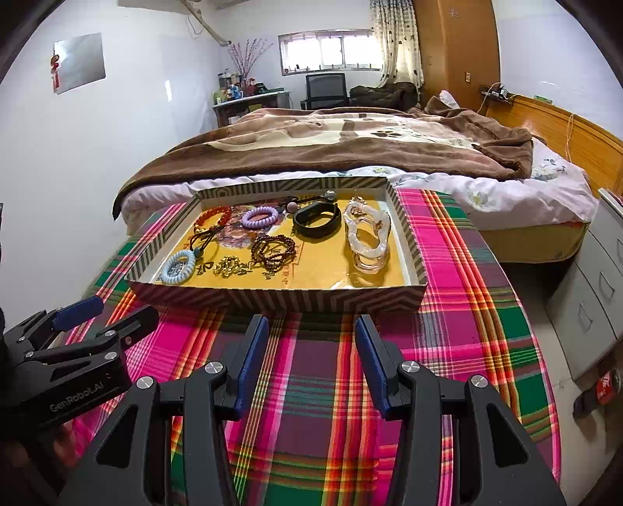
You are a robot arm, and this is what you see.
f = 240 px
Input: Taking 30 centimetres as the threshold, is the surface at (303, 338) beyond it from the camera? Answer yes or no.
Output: no
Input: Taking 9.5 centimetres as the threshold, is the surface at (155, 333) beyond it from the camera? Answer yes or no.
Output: yes
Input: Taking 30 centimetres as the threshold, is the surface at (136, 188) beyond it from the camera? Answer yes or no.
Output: yes
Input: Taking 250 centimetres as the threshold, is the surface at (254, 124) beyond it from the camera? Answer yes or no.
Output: no
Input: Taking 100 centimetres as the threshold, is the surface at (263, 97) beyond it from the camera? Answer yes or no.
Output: yes
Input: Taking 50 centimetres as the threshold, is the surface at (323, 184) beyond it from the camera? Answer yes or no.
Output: no
